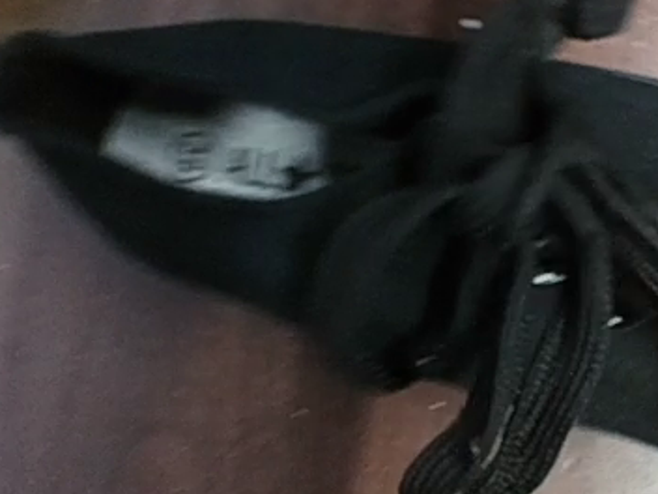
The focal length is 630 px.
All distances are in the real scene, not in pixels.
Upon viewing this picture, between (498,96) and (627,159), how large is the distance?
0.04m

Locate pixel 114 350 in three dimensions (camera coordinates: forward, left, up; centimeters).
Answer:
(17.9, 6.4, -3.1)

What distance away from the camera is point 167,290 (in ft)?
0.58

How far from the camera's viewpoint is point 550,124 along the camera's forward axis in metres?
0.09

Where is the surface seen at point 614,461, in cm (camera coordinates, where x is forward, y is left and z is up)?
(14.4, -7.1, -5.7)

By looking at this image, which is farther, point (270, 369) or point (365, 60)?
point (270, 369)

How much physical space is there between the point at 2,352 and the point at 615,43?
0.21 metres

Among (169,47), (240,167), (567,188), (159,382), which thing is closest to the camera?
(567,188)

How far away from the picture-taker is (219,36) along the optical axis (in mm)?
130

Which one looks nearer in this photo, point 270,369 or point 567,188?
point 567,188

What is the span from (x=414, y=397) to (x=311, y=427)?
0.03 m

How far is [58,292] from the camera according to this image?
186 millimetres

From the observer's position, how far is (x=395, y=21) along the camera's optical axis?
17.1 centimetres

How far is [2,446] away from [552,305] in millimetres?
181

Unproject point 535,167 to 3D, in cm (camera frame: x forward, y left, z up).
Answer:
(9.0, -3.1, 1.2)

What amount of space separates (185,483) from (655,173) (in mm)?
146

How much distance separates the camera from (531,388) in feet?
0.30

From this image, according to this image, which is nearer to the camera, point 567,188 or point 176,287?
point 567,188

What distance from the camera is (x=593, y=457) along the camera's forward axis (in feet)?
0.48

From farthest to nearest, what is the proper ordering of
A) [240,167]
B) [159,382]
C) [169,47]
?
[159,382] → [240,167] → [169,47]

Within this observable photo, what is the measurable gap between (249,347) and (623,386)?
3.96 inches

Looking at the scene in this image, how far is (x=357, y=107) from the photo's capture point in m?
0.12

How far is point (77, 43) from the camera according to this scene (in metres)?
0.12
